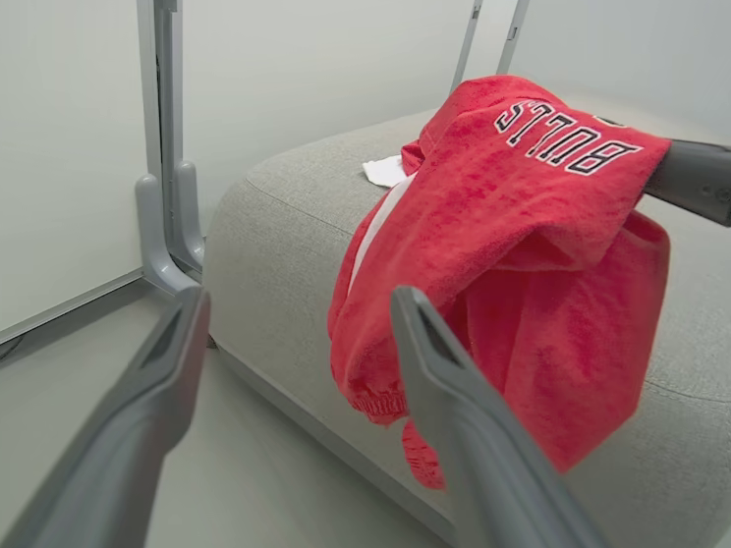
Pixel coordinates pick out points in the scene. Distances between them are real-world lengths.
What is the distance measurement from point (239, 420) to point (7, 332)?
34.7cm

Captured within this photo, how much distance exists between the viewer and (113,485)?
61 millimetres

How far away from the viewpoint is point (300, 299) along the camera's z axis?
1.592 feet

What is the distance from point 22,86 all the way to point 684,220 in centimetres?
75.0

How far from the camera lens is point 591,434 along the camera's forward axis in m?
0.226

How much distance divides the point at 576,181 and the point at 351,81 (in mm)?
970

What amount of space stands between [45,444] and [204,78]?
1.891ft

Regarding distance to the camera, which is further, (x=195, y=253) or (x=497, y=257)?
(x=195, y=253)

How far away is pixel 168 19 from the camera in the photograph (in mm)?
633

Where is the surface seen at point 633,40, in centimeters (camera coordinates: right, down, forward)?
(66.4, -58.2, 123.4)

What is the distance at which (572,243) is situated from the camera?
0.180 meters

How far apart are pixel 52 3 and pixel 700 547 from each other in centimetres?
79.5

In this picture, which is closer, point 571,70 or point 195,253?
point 195,253

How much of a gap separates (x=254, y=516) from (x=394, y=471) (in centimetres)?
19.2

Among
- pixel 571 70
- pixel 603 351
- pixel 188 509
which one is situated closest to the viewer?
pixel 603 351

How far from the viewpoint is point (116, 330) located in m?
0.762

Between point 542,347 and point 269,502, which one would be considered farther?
point 269,502

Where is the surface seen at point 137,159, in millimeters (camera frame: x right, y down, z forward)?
(-341, -172, 683)

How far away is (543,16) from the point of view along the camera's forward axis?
53.15 inches

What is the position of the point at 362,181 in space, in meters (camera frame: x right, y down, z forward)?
(-0.004, -0.099, 0.513)

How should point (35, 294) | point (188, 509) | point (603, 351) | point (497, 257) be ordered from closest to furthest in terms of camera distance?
point (497, 257) → point (603, 351) → point (188, 509) → point (35, 294)

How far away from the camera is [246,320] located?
0.552 meters

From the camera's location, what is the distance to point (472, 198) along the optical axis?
20.8cm
